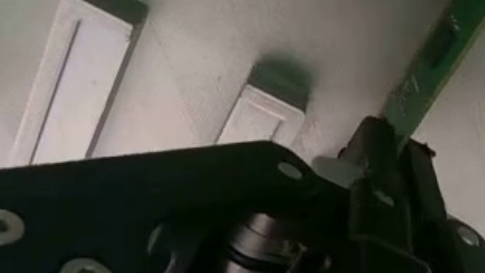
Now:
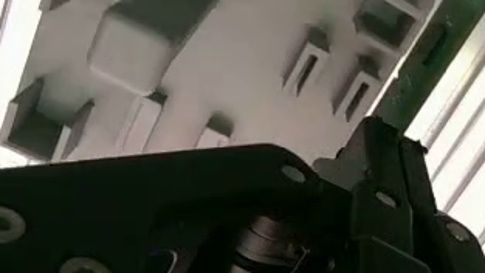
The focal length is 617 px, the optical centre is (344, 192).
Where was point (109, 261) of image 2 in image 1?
on the gripper
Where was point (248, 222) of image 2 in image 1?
on the gripper
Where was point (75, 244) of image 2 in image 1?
on the gripper
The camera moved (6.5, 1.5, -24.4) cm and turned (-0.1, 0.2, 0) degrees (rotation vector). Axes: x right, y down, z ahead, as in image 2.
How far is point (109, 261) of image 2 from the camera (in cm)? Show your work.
In image 1: it moves with the camera, so can't triangulate
Depth by eye: about 7.7 cm
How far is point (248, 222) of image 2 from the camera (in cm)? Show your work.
In image 1: it moves with the camera, so can't triangulate
Depth by eye: about 10.9 cm
